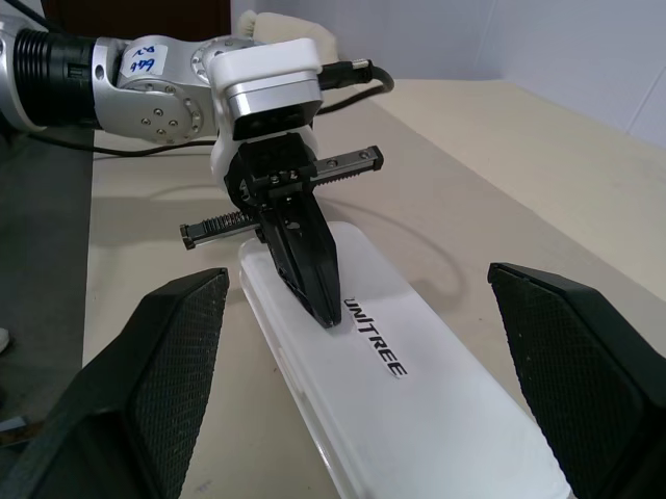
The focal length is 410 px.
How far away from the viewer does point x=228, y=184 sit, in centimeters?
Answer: roughly 23.4 cm
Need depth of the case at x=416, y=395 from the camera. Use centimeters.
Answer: roughly 19.0 cm
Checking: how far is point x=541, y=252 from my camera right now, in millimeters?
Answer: roughly 347 mm
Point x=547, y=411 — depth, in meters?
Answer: roughly 0.077 m
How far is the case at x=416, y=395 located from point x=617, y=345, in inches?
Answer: roughly 5.4 in
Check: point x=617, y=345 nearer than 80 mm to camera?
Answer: yes
